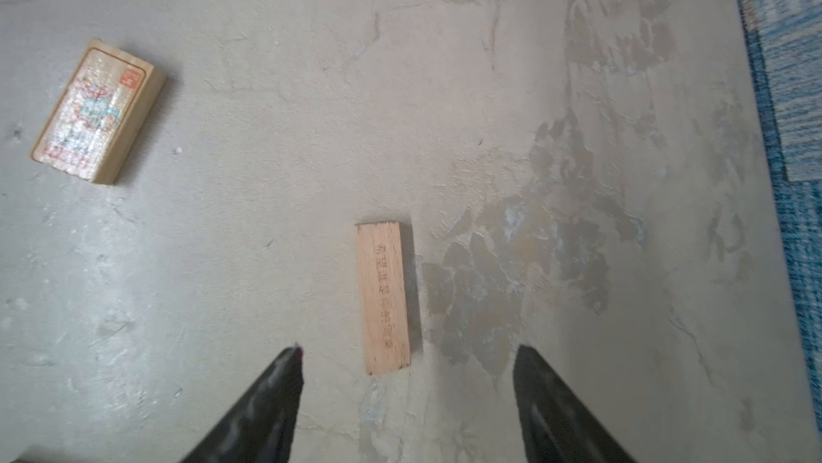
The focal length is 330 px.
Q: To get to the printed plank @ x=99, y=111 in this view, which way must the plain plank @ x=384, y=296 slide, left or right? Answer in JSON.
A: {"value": "left"}
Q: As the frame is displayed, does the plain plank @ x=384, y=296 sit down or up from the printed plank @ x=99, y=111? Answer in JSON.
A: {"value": "down"}
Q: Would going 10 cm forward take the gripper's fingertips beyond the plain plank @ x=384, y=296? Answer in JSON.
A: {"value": true}
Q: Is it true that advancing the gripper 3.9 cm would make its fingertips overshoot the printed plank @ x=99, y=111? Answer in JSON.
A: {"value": false}
